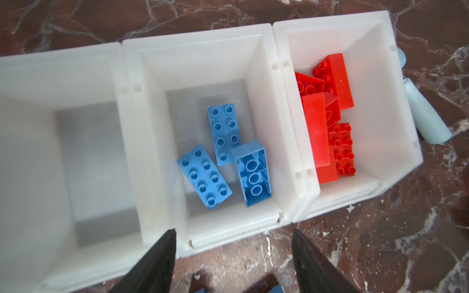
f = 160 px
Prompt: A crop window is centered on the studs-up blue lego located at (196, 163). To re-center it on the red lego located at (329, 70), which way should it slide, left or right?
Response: right

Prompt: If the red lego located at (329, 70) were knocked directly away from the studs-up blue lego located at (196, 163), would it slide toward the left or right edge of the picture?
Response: right

